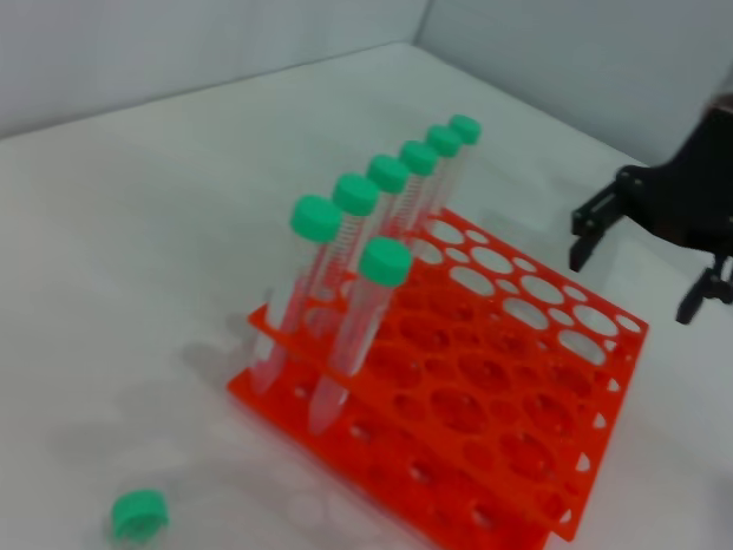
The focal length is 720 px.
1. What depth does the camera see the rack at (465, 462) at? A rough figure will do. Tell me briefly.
Somewhere near 31 cm.
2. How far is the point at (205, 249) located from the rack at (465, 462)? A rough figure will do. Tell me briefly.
Somewhere around 22 cm.
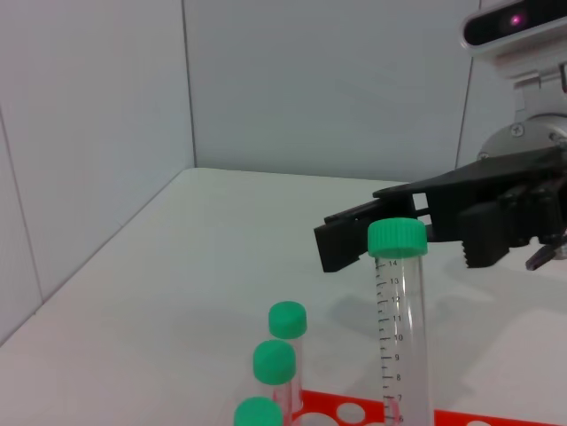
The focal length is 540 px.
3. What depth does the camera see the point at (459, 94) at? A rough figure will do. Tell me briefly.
Somewhere near 71 cm.
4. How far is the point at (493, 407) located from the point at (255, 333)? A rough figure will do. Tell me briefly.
Somewhere around 19 cm.
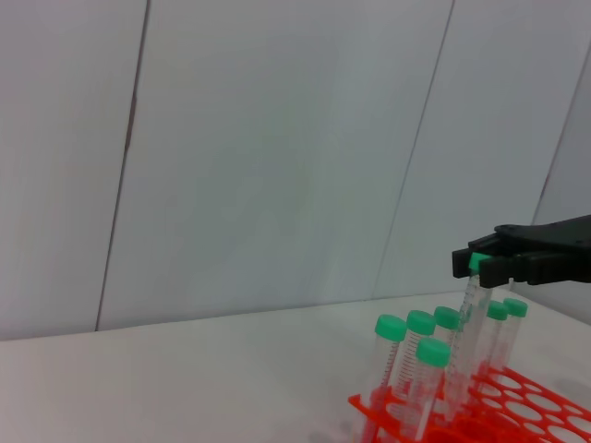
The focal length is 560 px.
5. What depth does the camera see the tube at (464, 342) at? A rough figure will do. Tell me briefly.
Somewhere near 41 cm.
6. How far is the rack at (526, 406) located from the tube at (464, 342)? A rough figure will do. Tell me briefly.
Somewhere around 13 cm.
